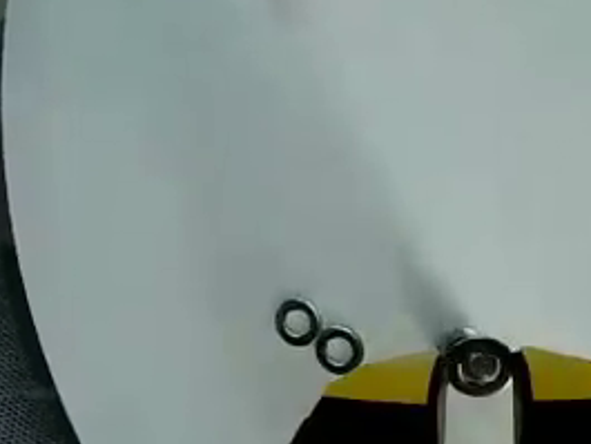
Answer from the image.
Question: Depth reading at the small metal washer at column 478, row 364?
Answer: Looks like 11.9 cm.

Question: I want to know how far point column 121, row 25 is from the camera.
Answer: Roughly 25.8 cm from the viewpoint.

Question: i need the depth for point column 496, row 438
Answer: Around 16.5 cm.

